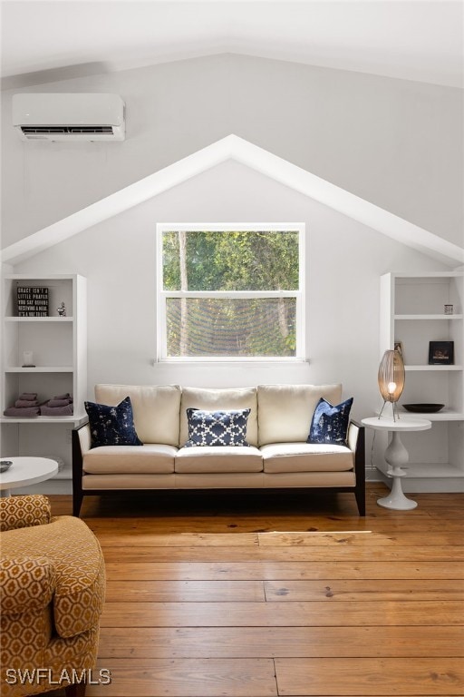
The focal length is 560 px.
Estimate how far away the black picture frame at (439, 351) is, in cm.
489.1
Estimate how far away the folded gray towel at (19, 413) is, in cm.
459.0
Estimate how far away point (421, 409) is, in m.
4.73
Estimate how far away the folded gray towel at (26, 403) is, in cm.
467.2
